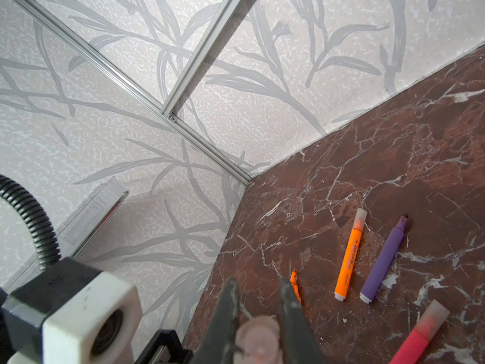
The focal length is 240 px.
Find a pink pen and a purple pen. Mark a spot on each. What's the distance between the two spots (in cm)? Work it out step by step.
Pink pen: pixel (413, 347), depth ≈ 24.0 cm
Purple pen: pixel (372, 284), depth ≈ 31.0 cm
Gap across the image ≈ 2.4 cm
Depth gap = 31.0 - 24.0 = 7.0 cm
Distance = √(gap across the image² + depth gap²) = √(2.4² + 7.0²) = 7.4 cm
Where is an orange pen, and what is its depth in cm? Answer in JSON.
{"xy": [351, 252], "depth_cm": 36.3}
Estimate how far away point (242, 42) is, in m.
0.614
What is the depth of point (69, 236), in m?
0.537
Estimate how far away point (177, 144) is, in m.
0.879
